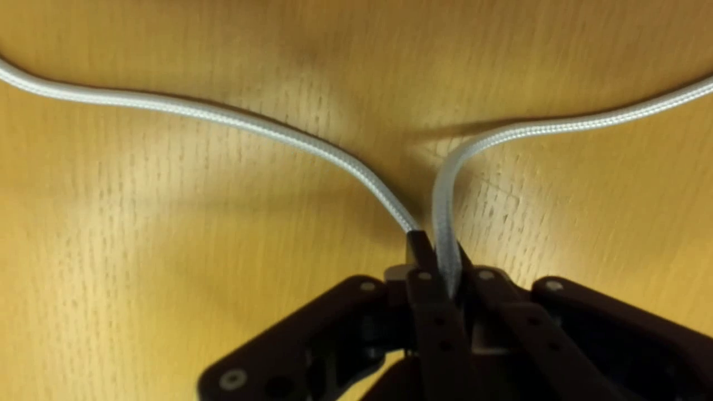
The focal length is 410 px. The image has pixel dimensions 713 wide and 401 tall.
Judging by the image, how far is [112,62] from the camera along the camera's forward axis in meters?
0.159

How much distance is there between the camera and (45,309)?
0.192m

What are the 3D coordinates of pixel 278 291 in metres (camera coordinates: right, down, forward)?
(-0.038, 0.042, 0.192)

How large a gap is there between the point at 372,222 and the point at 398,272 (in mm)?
39

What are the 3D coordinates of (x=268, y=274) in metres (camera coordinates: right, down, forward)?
(-0.042, 0.033, 0.189)

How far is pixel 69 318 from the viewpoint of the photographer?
0.194 meters

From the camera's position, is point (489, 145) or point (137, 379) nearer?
point (489, 145)

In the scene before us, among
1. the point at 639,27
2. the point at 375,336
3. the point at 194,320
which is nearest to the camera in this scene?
the point at 375,336

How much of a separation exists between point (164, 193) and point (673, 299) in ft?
0.804

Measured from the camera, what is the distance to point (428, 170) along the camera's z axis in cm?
17.6

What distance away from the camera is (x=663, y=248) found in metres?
0.192

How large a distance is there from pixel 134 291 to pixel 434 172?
5.81 inches

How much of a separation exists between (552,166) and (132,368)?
0.726 ft

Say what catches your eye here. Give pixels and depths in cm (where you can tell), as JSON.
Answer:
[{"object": "grained table", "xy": [140, 267], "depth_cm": 18.6}, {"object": "white braided rope", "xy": [262, 127]}]

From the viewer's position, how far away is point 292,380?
0.086 meters

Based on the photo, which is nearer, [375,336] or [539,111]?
[375,336]

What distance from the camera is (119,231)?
0.592ft

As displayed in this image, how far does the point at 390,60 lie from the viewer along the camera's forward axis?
6.37 inches
